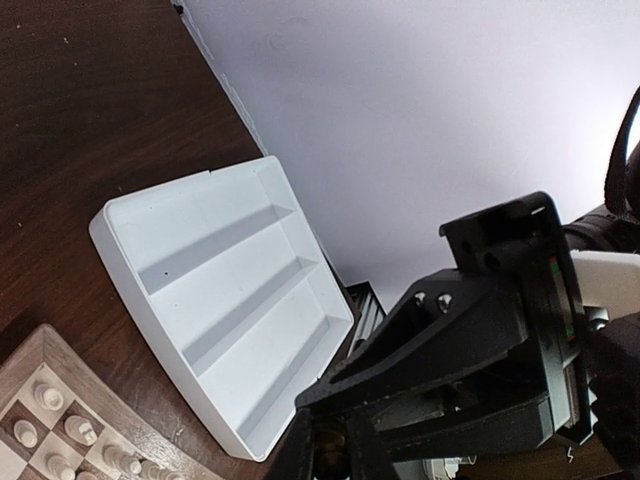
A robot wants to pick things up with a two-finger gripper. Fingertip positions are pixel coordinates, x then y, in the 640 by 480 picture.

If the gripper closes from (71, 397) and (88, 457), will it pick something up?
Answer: Yes

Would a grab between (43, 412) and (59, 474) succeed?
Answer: No

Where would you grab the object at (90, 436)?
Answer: [[56, 409], [98, 446]]

